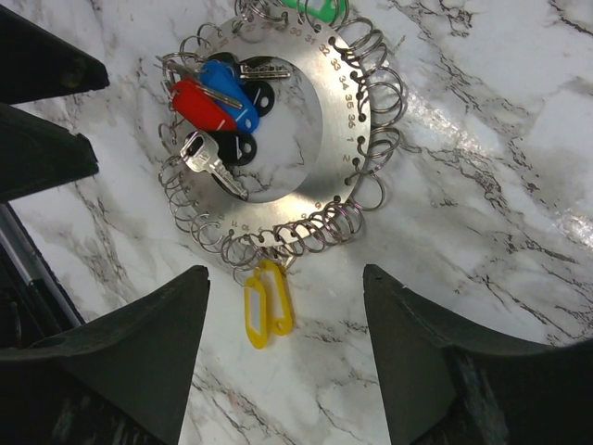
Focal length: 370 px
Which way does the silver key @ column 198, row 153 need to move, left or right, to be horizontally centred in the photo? right
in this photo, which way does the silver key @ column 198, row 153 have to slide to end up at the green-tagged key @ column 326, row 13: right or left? right
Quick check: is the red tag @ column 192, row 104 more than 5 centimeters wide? no
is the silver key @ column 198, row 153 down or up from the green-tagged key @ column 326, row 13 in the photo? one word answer down
